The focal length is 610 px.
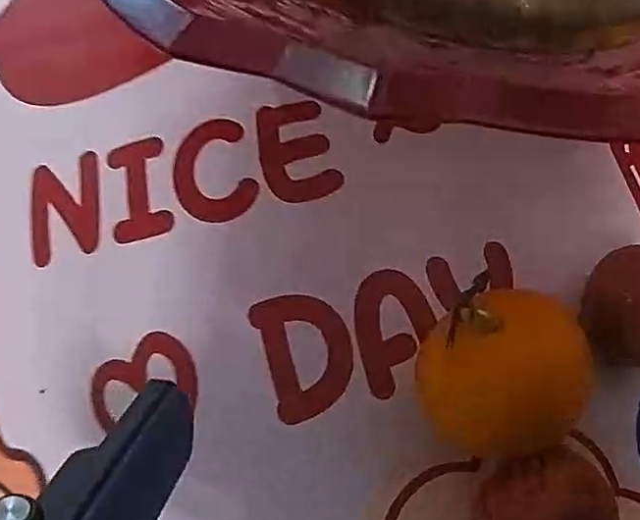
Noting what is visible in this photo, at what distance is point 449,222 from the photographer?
0.529 feet

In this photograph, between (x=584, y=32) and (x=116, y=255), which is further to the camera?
(x=116, y=255)

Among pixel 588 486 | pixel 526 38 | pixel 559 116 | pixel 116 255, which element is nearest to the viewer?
pixel 559 116

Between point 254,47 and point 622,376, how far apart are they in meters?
0.125

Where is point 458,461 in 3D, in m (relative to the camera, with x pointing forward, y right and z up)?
(0.141, 0.033, -0.050)

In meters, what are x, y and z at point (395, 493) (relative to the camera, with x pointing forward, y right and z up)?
(0.139, 0.017, -0.057)

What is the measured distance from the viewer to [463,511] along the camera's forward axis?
0.137m

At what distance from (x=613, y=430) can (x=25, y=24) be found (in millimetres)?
229

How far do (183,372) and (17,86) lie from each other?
0.111 m

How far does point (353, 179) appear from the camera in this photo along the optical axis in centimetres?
16.6

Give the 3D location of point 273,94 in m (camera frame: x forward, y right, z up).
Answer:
(0.175, -0.015, 0.049)

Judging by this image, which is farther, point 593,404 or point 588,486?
point 593,404

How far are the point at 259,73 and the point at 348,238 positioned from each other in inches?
2.71

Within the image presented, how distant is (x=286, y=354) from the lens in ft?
0.494

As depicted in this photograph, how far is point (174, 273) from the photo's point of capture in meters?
0.157

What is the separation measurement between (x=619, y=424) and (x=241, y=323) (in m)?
0.103

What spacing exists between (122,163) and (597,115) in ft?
0.423

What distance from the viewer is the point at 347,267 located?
0.157 meters

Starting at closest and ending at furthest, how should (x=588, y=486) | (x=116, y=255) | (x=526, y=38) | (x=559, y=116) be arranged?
1. (x=559, y=116)
2. (x=588, y=486)
3. (x=526, y=38)
4. (x=116, y=255)

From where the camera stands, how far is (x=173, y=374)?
149mm

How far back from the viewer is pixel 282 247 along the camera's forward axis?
0.523 feet

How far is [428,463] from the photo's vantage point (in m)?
0.141

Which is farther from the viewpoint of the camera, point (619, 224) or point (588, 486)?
point (619, 224)
